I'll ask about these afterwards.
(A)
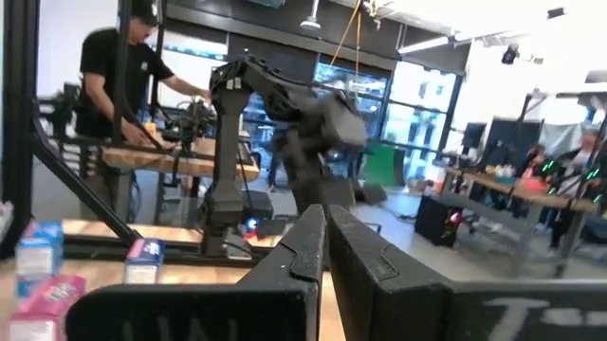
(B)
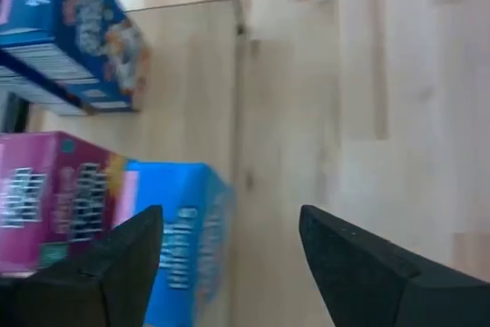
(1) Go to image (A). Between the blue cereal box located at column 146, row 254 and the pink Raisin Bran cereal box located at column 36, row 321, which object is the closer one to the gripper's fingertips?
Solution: The pink Raisin Bran cereal box
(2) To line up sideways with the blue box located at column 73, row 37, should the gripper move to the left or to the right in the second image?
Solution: Left
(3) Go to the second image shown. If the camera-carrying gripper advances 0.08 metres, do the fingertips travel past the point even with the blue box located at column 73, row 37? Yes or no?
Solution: No
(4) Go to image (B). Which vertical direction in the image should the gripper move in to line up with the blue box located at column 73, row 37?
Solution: Up
